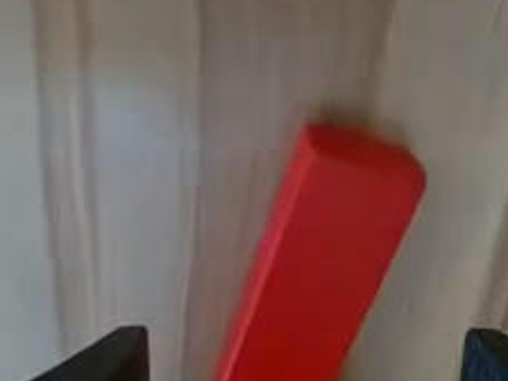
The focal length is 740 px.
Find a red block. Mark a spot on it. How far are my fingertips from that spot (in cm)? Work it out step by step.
Where the fingertips would meet: pixel (320, 367), depth ≈ 11.0 cm
Red block: pixel (350, 189), depth ≈ 14.7 cm
Forward = object depth - fingertip depth = 14.7 - 11.0 = 3.7 cm
Right of the fingertips ≈ 1.0 cm
Down from the fingertips ≈ -2.9 cm
Distance = √(forward² + right² + down²) = √(3.7² + 1.0² + (-2.9)²) = 4.8 cm
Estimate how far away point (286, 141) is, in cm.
15.5
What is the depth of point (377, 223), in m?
0.151
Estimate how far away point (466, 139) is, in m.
0.156
